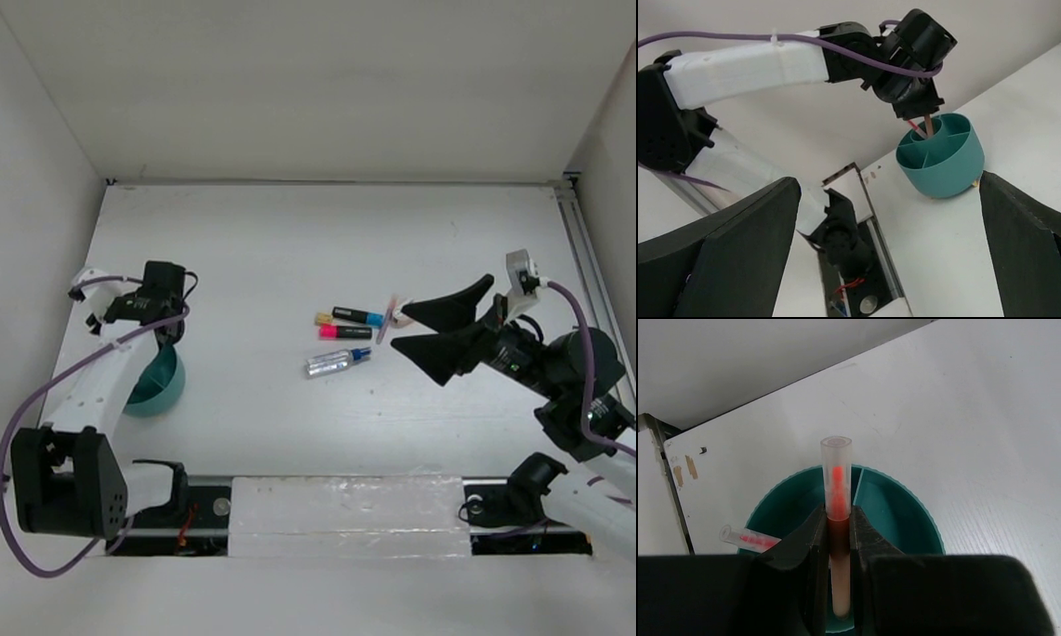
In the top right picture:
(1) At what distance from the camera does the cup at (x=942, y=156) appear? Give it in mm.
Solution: 642
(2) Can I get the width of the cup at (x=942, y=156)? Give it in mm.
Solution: 139
